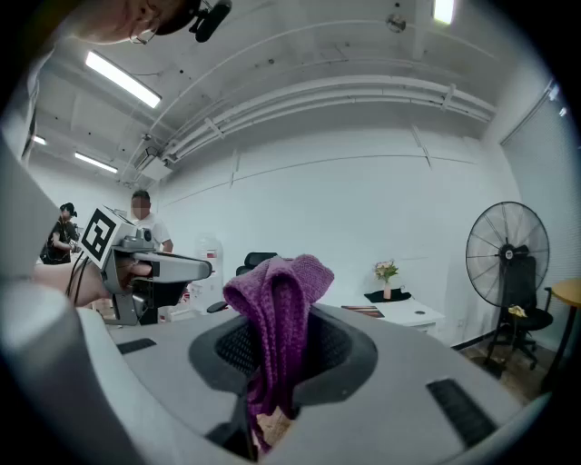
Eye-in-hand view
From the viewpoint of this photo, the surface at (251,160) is 1.76 meters away.
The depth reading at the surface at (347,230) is 1.23 meters.
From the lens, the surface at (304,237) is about 1.35 meters away.
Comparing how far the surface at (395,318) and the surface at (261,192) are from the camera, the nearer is the surface at (395,318).
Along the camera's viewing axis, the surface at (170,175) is 2.65 meters out.
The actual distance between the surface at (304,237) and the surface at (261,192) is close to 0.76 meters.
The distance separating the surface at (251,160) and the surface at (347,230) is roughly 1.55 meters.
